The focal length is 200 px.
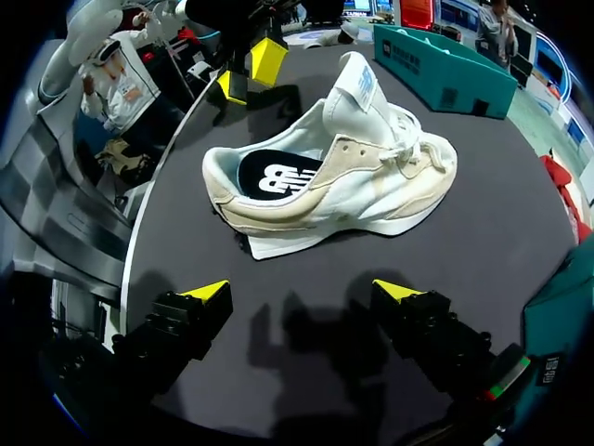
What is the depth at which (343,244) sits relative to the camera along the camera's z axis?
0.210 metres

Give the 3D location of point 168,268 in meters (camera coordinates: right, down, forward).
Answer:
(-0.195, 0.080, 0.239)

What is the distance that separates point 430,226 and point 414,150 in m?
0.100

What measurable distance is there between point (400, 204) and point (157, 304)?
19.4 centimetres

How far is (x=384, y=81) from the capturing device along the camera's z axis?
0.384m

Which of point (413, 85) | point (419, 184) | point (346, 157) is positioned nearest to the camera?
point (346, 157)

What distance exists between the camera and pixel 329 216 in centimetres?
16.5

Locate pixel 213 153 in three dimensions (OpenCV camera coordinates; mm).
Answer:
(-68, -48, 142)

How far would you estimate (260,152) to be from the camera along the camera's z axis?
178mm

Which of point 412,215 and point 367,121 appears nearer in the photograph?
point 367,121

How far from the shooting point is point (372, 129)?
0.401 feet

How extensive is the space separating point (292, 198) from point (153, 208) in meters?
0.327

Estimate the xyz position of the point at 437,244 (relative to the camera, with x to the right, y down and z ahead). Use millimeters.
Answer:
(160, 35, 185)

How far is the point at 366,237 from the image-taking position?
0.684 ft

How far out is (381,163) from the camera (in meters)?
0.142

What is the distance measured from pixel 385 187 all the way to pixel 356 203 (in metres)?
0.031

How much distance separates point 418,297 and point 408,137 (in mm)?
134

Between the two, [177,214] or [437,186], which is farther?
[177,214]

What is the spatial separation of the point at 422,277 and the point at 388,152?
13.7 centimetres

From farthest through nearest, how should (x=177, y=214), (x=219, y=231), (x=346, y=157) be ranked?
(x=177, y=214) → (x=219, y=231) → (x=346, y=157)

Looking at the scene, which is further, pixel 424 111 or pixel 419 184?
pixel 424 111

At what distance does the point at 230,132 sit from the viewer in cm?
36.8

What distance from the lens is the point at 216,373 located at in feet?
0.515
